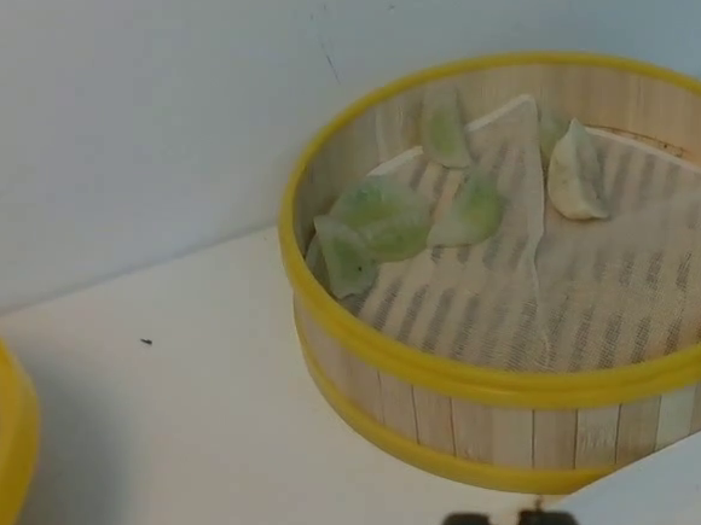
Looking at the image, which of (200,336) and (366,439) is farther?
(200,336)

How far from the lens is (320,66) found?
1.930ft

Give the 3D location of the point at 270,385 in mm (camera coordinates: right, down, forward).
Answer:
(-38, 59, 527)

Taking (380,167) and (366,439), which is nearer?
(366,439)

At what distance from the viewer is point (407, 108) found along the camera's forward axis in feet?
2.030

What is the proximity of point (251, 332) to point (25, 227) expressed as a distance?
0.123 m

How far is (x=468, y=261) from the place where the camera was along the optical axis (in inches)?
21.62

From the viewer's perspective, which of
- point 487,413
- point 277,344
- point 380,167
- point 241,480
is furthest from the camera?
point 380,167

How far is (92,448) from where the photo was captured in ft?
1.667

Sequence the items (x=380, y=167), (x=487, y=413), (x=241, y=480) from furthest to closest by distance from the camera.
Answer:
1. (x=380, y=167)
2. (x=241, y=480)
3. (x=487, y=413)

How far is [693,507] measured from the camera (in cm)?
44.6

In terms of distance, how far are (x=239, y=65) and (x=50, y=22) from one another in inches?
3.71

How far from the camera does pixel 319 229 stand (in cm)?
54.5

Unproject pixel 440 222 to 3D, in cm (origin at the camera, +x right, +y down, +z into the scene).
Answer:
(4.6, -2.1, 55.8)

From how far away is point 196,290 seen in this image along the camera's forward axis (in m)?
0.581

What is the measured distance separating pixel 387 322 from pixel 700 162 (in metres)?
0.209

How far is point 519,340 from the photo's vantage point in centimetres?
49.8

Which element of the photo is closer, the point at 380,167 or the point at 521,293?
the point at 521,293

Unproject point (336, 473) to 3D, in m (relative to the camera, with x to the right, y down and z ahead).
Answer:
(-0.006, 0.094, 0.483)

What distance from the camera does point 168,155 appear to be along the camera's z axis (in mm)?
579

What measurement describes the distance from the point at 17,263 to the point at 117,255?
0.050 meters

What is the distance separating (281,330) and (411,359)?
0.416ft

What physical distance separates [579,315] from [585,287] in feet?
0.071
